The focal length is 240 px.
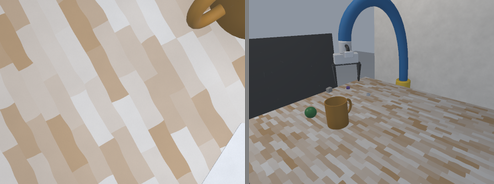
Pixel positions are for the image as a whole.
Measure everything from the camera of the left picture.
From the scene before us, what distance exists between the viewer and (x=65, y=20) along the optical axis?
0.791 feet

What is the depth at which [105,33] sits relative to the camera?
23.3 centimetres

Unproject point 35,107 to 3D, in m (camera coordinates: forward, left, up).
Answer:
(0.239, 0.080, -0.015)

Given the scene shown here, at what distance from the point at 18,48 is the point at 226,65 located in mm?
195

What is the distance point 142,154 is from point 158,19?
127mm

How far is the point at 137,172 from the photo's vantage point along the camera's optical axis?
0.714 feet

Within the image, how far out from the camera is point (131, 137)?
0.221m

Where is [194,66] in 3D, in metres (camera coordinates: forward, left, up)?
(0.216, -0.067, 0.024)

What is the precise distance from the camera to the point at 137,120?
0.727 ft

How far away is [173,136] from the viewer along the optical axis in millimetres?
214

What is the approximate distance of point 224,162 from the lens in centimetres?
20.3

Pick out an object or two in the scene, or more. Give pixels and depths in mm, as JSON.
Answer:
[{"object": "card", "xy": [241, 177], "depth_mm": 200}]

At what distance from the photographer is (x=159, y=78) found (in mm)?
221
